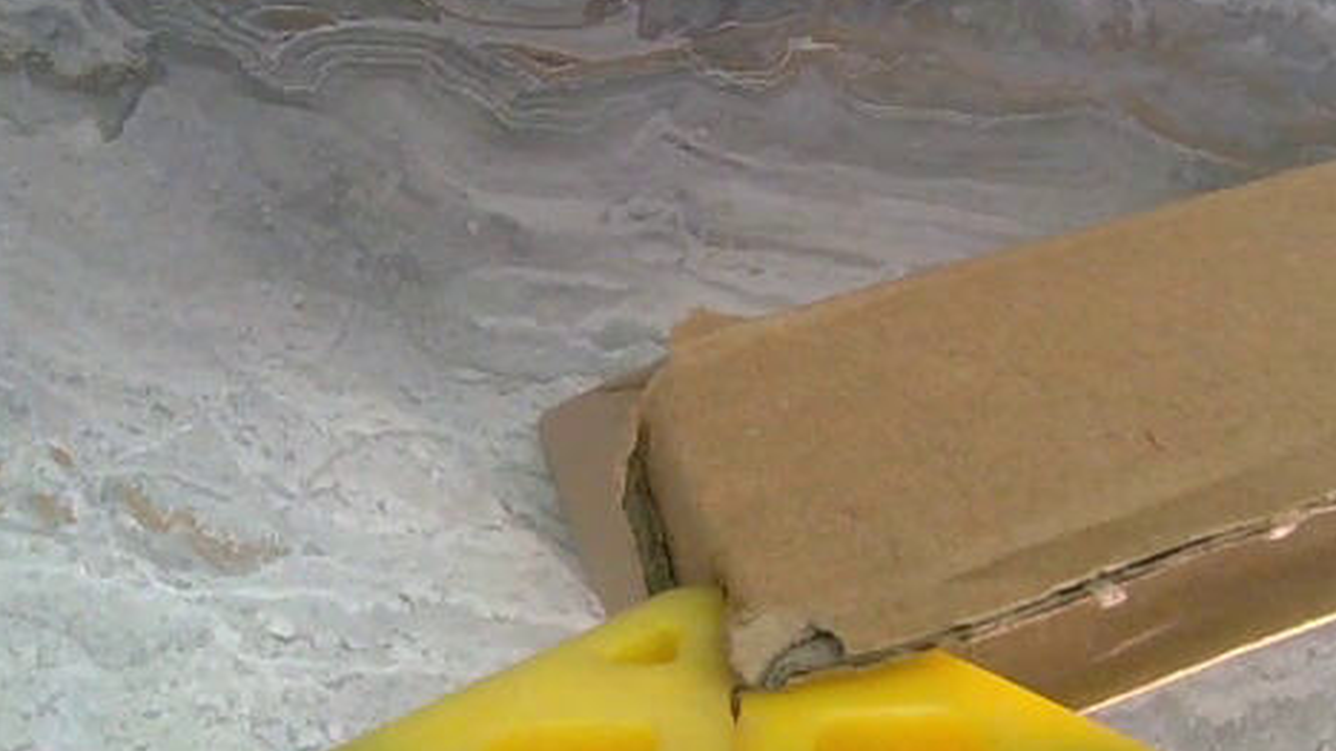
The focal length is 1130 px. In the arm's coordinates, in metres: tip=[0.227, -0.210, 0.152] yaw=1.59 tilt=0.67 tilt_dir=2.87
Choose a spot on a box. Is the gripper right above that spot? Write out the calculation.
Box: pixel (1108, 457)
Spot straight below the gripper: (575, 541)
Error right in the picture ~ 0.027 m
Error up in the picture ~ 0.016 m
Picture right, in the arm's axes = (cos(yaw), sin(yaw)) = (cos(1.59), sin(1.59)) = (-0.019, 1.000)
Picture up, in the arm's axes = (-sin(yaw), cos(yaw)) = (-1.000, -0.019)
Move = error right * picture right + error up * picture up = 0.027 * (-0.019, 1.000) + 0.016 * (-1.000, -0.019) = (-0.017, 0.027) m
New position = tip + move = (0.227, -0.210) + (-0.017, 0.027) = (0.210, -0.183) m
Length of the move = sqrt((-0.017)**2 + 0.027**2) = 0.032 m
Lined up (within 0.02 m)? 0.032 >= 0.02, so no
